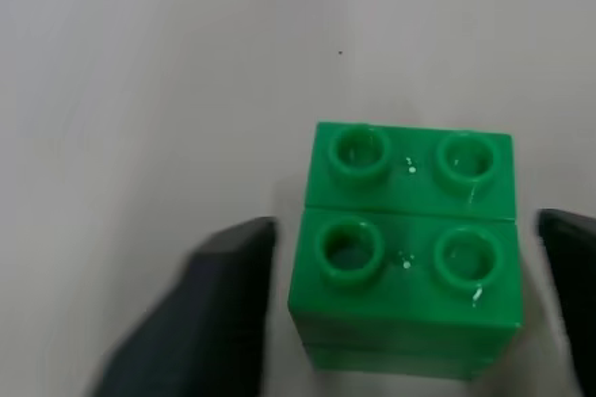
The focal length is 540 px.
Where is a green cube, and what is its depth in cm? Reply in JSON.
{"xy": [407, 278], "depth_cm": 8.1}
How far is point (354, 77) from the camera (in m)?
0.143
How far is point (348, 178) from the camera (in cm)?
8.5
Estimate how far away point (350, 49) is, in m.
0.147
